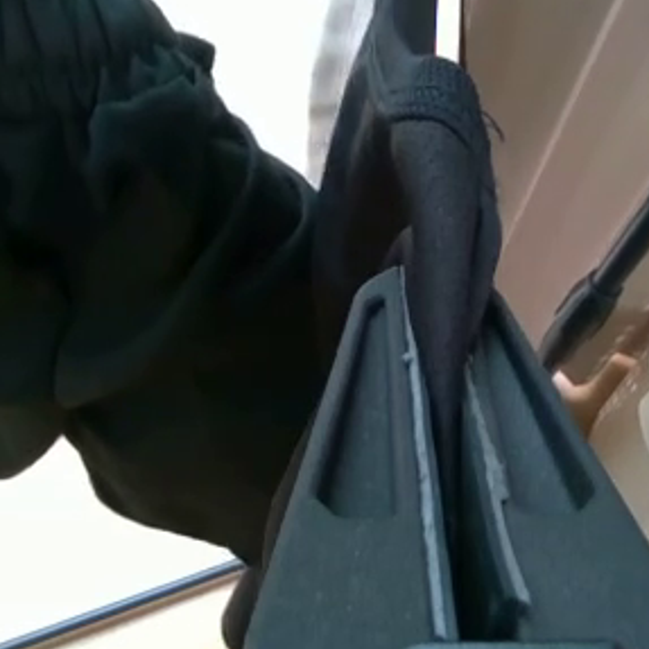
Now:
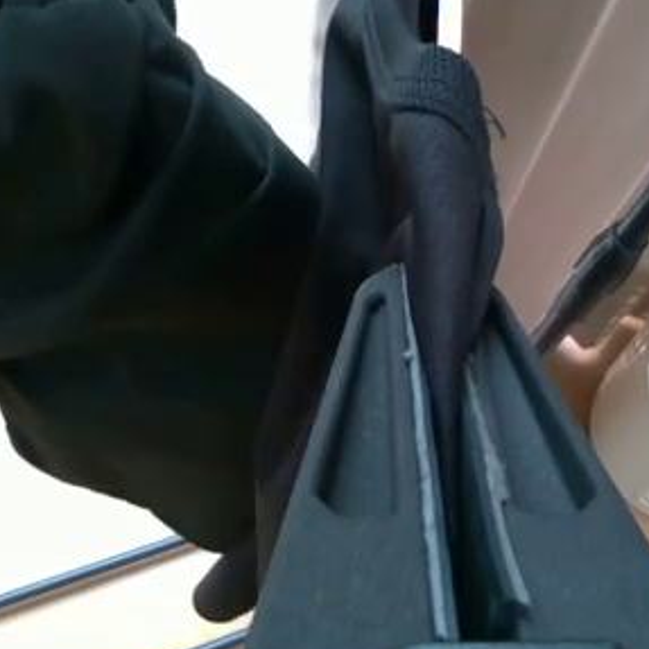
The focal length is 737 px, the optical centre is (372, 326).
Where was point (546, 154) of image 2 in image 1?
[532, 205]
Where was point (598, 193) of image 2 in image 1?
[584, 239]
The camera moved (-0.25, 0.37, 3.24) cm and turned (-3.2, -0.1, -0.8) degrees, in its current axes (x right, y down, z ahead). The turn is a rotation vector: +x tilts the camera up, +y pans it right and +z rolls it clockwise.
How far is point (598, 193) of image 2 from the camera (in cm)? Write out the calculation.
In image 1: (584, 239)
Lens distortion: small
With the camera's turn undone = (584, 239) rotated by (3.2, 0.1, 0.8) degrees = (589, 200)
Parallax in x = 589 - 598 = -9 px, too small to triangulate
Depth ≈ 88.6 cm
